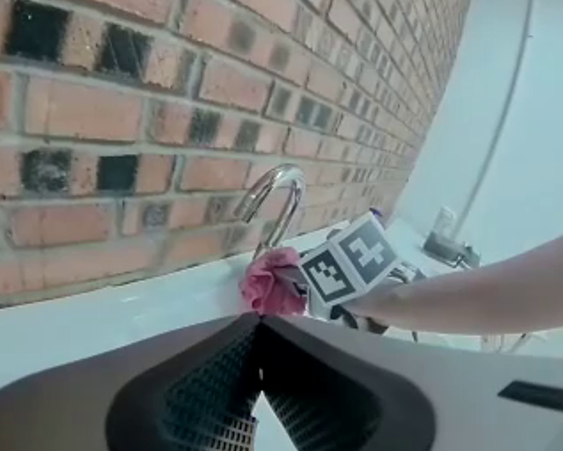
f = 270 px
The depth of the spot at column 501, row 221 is 130cm.
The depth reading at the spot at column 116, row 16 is 16cm.
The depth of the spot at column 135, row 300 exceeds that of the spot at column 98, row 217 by 8cm.
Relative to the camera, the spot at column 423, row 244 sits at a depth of 130cm.
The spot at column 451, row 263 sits 116cm from the camera.
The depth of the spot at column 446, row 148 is 139cm.
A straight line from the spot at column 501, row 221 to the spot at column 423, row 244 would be 53cm long.
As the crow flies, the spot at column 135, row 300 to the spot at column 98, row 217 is 14cm.
